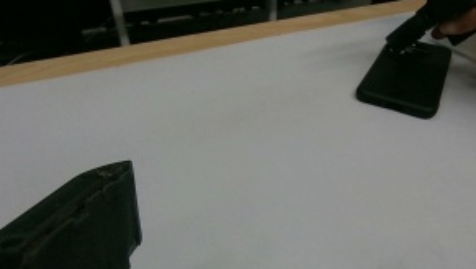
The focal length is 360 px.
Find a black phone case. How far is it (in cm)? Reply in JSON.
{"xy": [401, 86], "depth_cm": 34.7}
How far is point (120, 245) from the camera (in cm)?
8.0
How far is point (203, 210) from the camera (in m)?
0.228
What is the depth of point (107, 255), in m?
0.075
